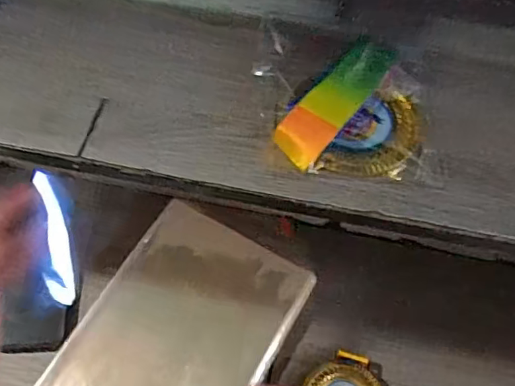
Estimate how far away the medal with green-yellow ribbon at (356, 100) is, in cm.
32.6
